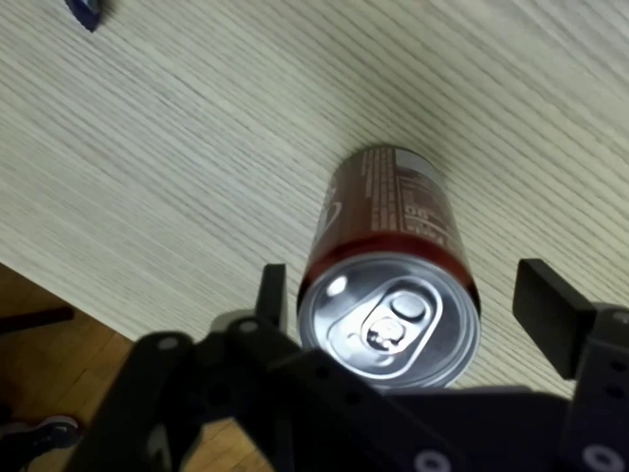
est. distance the red can at <389, 262> to the spot at <331, 265>: 0.7 in
viewer distance to the spot at <457, 295>: 5.3 in
nearest to cam (the red can at <389, 262>|the spot at <250, 141>): the red can at <389, 262>
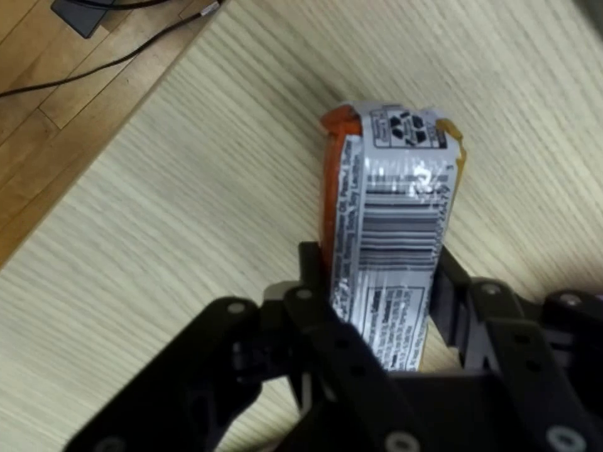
est. distance the spot at <169, 182> to the spot at <120, 302>: 2.7 in
viewer distance to the snack bar at <403, 207>: 5.4 in
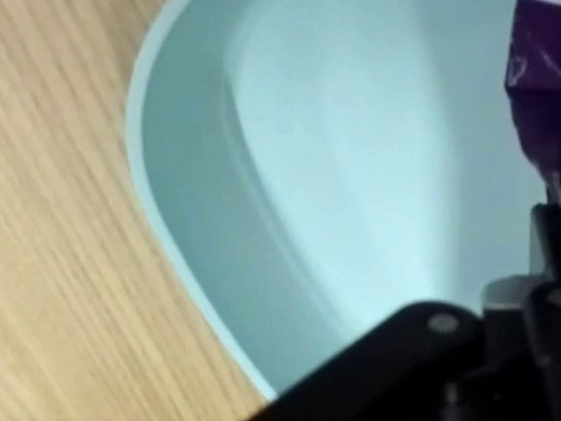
est. distance the spot at <429, 307> to the blue plate at <349, 76>: 4.1 in
viewer distance to the blue plate at <349, 76>: 8.6 in
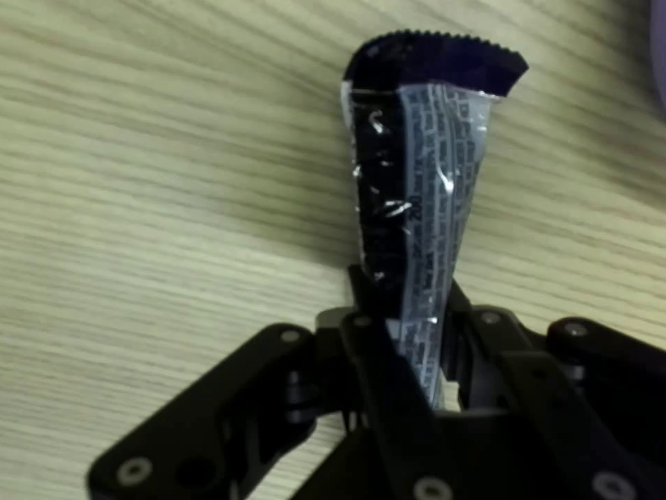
est. distance the spot at <250, 434> to the wrapped bar at <427, 201>: 2.8 in
viewer distance to the wrapped bar at <427, 201>: 5.3 in
